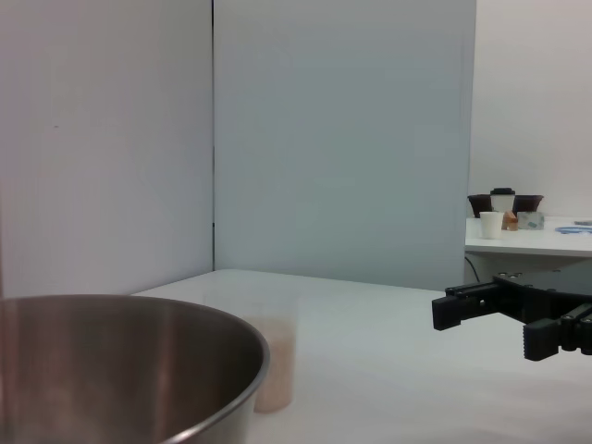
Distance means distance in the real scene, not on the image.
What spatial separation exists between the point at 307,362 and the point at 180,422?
0.163m

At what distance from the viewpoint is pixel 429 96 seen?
2.594 feet

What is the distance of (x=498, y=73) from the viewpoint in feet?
7.358

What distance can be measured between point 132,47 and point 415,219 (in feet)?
1.471

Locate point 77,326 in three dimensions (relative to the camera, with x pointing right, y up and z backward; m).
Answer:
(-0.140, -0.068, -0.374)

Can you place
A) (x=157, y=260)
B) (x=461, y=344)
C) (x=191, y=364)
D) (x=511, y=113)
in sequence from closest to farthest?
1. (x=191, y=364)
2. (x=461, y=344)
3. (x=157, y=260)
4. (x=511, y=113)

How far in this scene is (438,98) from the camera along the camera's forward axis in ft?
2.583

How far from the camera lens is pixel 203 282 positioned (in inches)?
32.07

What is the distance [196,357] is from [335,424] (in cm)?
10.0

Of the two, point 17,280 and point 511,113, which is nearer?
point 17,280

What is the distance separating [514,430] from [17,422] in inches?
12.05

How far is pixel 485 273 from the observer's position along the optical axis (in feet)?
5.068

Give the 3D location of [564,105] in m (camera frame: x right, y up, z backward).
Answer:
(1.050, 0.454, -2.176)

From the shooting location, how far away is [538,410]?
39.4cm

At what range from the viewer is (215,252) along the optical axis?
920 millimetres

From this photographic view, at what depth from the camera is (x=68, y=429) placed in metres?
0.343

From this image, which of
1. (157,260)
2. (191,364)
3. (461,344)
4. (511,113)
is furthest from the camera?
(511,113)

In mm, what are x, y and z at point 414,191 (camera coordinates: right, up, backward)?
(179, 48, -810)

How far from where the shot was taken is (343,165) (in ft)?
2.751

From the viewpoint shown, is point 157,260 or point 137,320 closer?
point 137,320

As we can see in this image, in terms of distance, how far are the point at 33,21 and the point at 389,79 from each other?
1.514ft

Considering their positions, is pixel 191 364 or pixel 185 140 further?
pixel 185 140

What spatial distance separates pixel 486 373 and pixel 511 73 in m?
2.028
